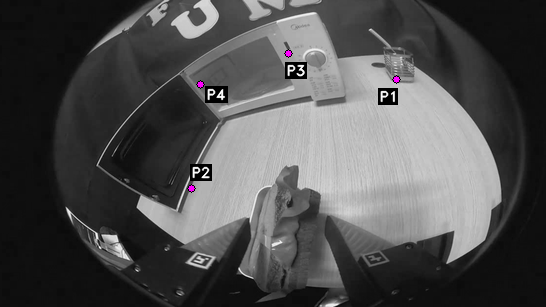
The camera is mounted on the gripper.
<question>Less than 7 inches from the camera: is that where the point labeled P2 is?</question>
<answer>No.</answer>
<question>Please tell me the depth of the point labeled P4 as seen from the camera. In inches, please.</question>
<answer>16.1</answer>
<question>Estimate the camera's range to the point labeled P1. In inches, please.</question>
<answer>11.1</answer>
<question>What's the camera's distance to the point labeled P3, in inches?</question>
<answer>10.9</answer>
